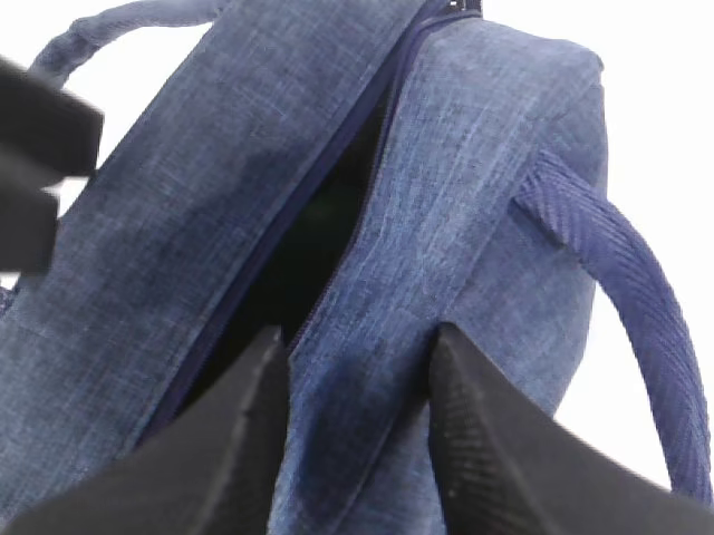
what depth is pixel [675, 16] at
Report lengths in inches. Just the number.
13.4
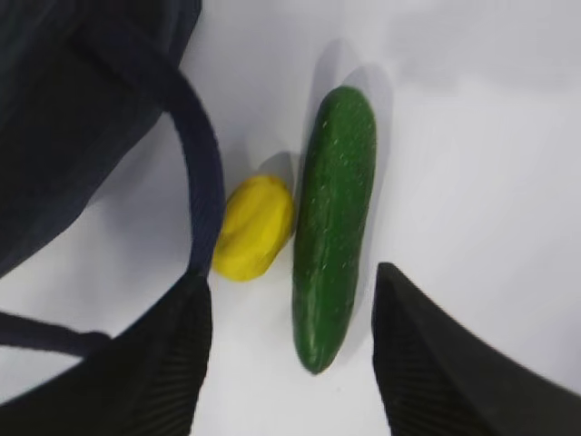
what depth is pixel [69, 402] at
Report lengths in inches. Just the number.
2.5
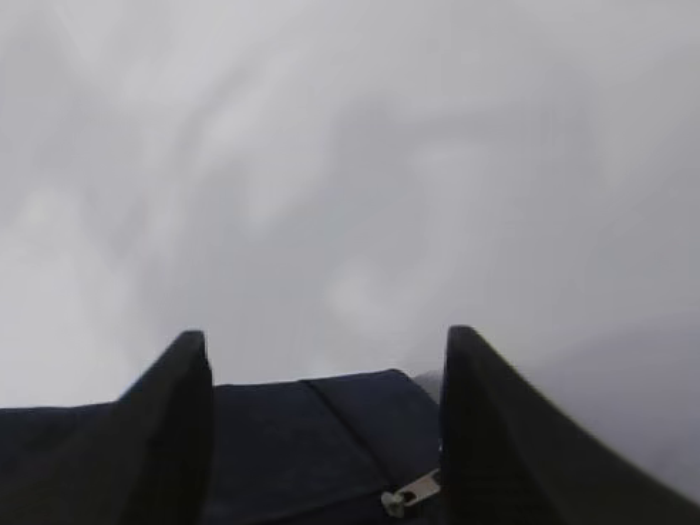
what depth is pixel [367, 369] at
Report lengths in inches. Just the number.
11.8
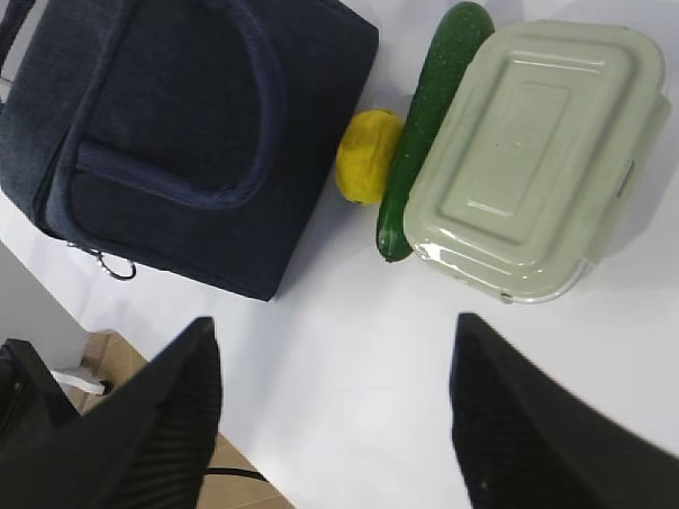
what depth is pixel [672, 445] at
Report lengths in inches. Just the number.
10.5
